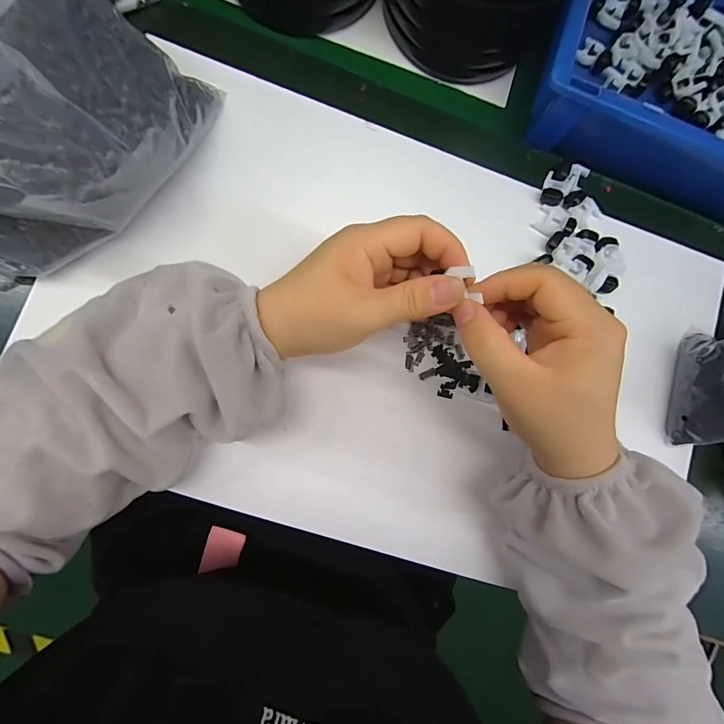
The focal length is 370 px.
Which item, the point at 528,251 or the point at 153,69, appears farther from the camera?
the point at 528,251

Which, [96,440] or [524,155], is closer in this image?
[96,440]

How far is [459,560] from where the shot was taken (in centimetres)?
26.2

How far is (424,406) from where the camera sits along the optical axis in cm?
27.9

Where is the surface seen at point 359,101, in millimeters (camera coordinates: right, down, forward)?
(-2, -210, 296)

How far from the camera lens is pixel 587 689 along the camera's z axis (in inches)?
8.64

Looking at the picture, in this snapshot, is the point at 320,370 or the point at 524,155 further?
the point at 524,155

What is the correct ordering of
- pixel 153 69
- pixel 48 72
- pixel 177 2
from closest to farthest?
pixel 48 72 < pixel 153 69 < pixel 177 2

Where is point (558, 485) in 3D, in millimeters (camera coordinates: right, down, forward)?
(106, 67, 199)

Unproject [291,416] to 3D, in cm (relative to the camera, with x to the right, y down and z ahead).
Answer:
(-5.0, 3.9, 26.3)

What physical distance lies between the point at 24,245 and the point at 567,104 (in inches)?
14.87

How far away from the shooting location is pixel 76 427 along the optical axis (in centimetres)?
18.3

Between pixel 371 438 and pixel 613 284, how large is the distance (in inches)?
9.08

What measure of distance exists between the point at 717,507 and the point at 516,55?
419 millimetres

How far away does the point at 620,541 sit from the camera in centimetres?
17.8

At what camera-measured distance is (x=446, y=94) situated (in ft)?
1.047

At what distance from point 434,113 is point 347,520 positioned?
33.2 centimetres

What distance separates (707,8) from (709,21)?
0.011 meters

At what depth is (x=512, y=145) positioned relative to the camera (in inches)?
12.28

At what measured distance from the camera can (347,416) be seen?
27.2 cm

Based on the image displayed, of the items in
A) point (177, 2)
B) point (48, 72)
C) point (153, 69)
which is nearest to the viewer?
point (48, 72)

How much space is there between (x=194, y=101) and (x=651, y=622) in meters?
0.419

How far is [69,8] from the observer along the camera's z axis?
188 millimetres
